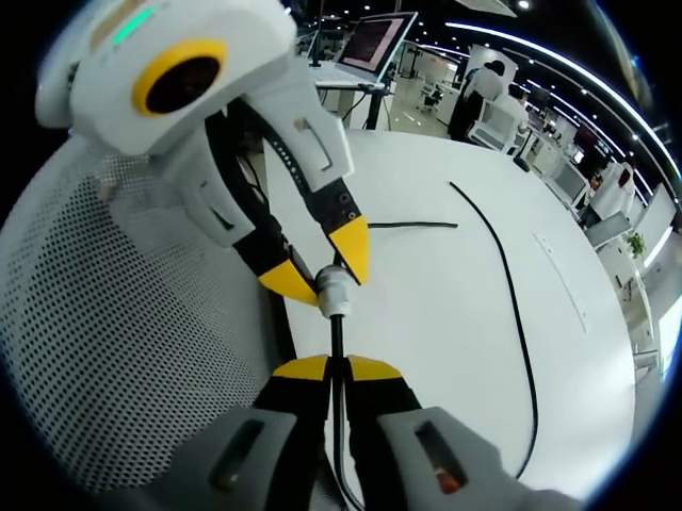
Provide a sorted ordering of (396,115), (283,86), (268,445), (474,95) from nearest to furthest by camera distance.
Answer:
(268,445)
(283,86)
(474,95)
(396,115)

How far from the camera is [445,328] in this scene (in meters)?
0.243

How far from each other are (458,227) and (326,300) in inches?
13.05

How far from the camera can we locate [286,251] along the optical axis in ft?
0.386

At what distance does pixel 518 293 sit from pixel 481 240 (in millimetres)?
119

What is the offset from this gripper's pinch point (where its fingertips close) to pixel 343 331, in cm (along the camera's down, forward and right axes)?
(1.5, 10.4, -0.2)

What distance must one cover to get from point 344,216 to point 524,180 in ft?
3.060

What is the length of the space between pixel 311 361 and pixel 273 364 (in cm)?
13.6

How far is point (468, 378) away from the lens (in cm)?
20.6

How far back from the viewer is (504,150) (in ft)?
6.630

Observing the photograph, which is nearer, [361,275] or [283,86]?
[283,86]

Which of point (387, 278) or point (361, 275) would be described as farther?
point (387, 278)

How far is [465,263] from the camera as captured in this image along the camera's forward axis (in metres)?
0.311

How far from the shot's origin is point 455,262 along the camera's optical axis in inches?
12.16

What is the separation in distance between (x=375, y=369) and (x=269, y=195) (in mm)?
322

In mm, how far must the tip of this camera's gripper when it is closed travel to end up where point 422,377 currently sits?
132

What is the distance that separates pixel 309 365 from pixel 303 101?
0.115 m

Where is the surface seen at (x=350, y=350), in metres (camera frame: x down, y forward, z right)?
(0.094, 0.217, 0.009)

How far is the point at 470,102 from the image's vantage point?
8.076 feet

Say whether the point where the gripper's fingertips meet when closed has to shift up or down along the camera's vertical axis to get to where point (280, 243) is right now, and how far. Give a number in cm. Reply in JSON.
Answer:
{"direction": "up", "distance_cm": 7.0}

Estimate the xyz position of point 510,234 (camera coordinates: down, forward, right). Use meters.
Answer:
(-0.052, 0.382, 0.363)

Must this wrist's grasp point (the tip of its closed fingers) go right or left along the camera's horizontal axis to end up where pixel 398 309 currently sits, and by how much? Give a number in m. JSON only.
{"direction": "right", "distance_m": 0.062}

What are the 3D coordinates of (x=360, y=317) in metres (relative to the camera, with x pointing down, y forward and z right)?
(0.065, 0.240, 0.021)

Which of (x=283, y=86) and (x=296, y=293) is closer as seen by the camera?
(x=283, y=86)

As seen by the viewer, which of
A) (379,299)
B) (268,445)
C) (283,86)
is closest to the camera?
(268,445)

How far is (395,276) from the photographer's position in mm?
280

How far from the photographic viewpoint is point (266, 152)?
0.429m
